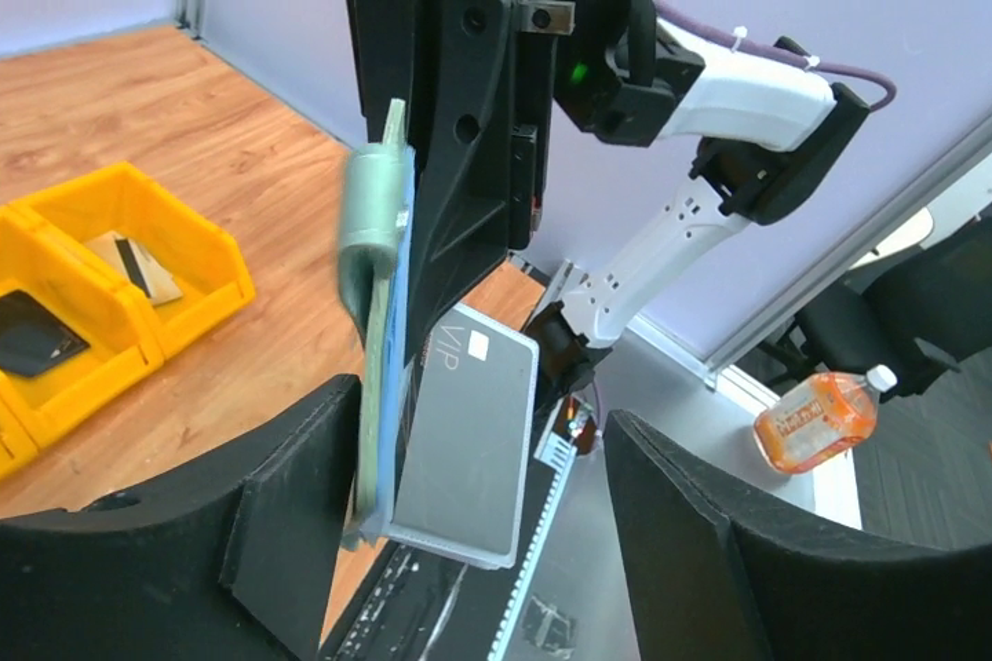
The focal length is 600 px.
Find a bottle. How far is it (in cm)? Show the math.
Location: (821, 419)
Endpoints: (760, 449), (895, 377)
Apparent span = sqrt((895 - 760)^2 + (449 - 377)^2) = 153 px
Physical span ≈ 20.2 cm
Depth = focal length * physical span / apparent span = 600 * 20.2 / 153 = 79.2 cm
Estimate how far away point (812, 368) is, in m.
2.370
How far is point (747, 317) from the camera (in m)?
0.903
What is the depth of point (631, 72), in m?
0.304
